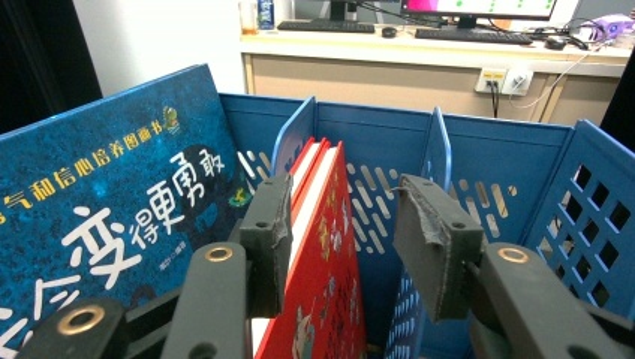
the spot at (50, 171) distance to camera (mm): 128
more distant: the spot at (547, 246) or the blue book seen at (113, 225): spot at (547, 246)
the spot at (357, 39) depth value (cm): 132.8
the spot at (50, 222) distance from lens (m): 0.127
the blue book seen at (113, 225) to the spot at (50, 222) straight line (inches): 1.1
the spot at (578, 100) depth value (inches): 46.2
